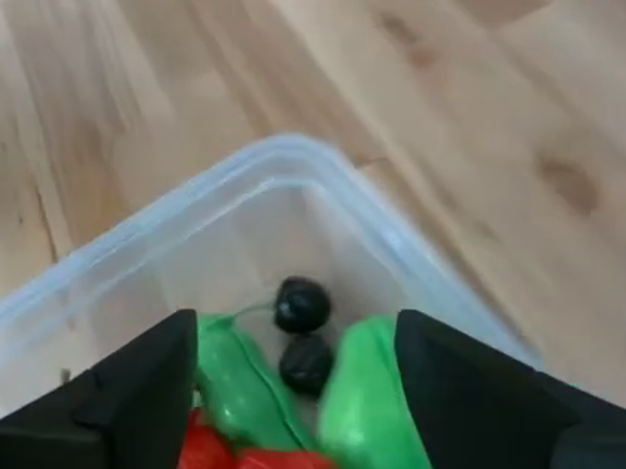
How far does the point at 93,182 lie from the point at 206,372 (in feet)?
0.450

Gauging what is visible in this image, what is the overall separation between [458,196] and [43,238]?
8.31 inches

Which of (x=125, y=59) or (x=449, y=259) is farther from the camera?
(x=125, y=59)

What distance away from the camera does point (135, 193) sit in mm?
248

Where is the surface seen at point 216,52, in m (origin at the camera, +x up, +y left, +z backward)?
(0.111, 0.059, -0.291)

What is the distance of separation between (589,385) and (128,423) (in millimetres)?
193

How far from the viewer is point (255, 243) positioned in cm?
23.1

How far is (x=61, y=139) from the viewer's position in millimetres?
268

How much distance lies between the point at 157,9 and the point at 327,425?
11.23 inches

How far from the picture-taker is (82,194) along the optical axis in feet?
0.821

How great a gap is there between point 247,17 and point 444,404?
0.281 m

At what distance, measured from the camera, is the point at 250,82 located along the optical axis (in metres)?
0.278

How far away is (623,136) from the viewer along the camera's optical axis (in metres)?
0.247

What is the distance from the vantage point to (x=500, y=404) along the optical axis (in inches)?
2.79

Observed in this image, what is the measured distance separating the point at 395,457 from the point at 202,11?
28.6 cm

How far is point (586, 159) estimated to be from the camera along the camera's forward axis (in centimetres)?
24.3

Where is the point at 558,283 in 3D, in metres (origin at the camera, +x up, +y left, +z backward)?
(-0.021, -0.105, -0.216)

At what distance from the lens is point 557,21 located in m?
0.284

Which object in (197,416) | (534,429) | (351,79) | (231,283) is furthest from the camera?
(351,79)

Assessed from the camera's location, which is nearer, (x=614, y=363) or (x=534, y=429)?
(x=534, y=429)

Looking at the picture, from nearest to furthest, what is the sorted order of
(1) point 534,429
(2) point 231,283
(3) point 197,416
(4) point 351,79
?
(1) point 534,429 → (3) point 197,416 → (2) point 231,283 → (4) point 351,79

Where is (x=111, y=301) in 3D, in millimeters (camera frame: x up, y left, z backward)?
(-32, 97, -221)
